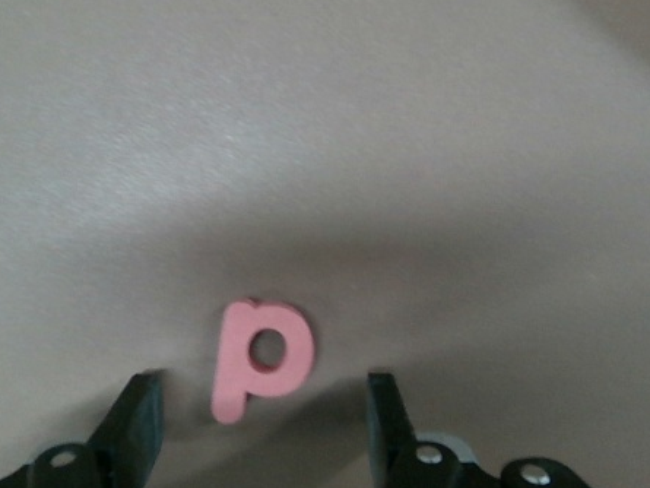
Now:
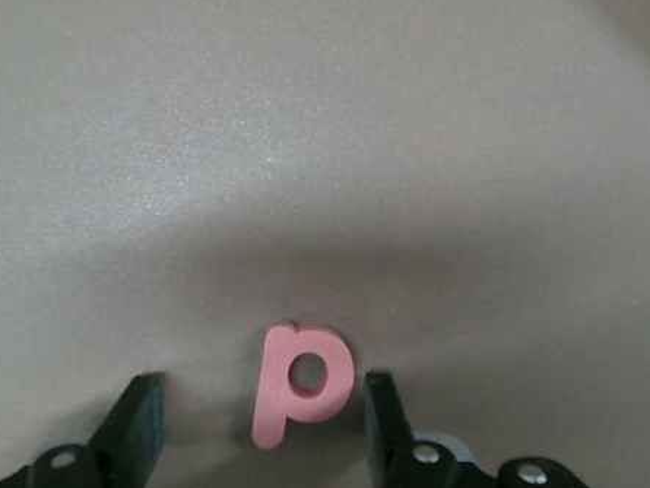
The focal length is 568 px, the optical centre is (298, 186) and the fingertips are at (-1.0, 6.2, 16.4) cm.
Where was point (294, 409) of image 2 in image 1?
[253, 384]
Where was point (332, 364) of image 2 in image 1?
[291, 340]
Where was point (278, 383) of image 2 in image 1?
[237, 359]
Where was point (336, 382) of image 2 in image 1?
[296, 357]
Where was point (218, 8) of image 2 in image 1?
out of view
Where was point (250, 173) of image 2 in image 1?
[212, 152]
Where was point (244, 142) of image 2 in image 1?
[204, 120]
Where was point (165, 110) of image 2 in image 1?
[125, 89]
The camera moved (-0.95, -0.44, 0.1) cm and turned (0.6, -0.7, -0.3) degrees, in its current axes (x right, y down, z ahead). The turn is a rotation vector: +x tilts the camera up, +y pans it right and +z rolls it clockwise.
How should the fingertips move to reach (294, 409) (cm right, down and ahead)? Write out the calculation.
Same point in image 1: (253, 384)
Lens distortion: small
With the camera's turn undone = (253, 384) rotated by (-0.6, 0.7, 0.3) degrees = (259, 390)
Disparity in x = 259 - 294 = -35 px
Pixels from centre = 259 - 298 = -39 px
Depth = (focal length * move right - pixels from centre * move ahead) / disparity = (568 * (-0.95) - (-39) * 0.1) / (-35) = (-539.6 - (-3.9)) / (-35) = -535.7 / (-35) = 15.3 cm
Right of the camera = (x - centre x) * depth / focal length = (294 - 298) * 15.3 / 568 = -0.1 cm
Down from the camera = (y - centre y) * depth / focal length = (409 - 186) * 15.3 / 568 = 6.0 cm
Offset = (right, down, depth) - fingertips = (-0.1, 6.0, 15.3) - (-1.0, 6.2, 16.4) = (0.9, -0.2, -1.1) cm
Between the fingers? yes
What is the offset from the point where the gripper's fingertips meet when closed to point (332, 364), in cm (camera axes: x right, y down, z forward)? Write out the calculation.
Same point in image 1: (291, 340)
Lens distortion: small
With the camera's turn undone = (291, 340) rotated by (-0.6, 0.7, 0.3) degrees = (297, 346)
Disparity in x = 297 - 332 = -35 px
Pixels from centre = 297 - 298 = -1 px
Depth = (focal length * move right - pixels from centre * move ahead) / disparity = (568 * (-0.95) - (-1) * 0.1) / (-35) = (-539.6 - (-0.1)) / (-35) = -539.5 / (-35) = 15.4 cm
Right of the camera = (x - centre x) * depth / focal length = (332 - 298) * 15.4 / 568 = 0.9 cm
Down from the camera = (y - centre y) * depth / focal length = (364 - 186) * 15.4 / 568 = 4.8 cm
Offset = (right, down, depth) - fingertips = (0.9, 4.8, 15.4) - (-1.0, 6.2, 16.4) = (1.9, -1.4, -1.0) cm
Between the fingers? maybe
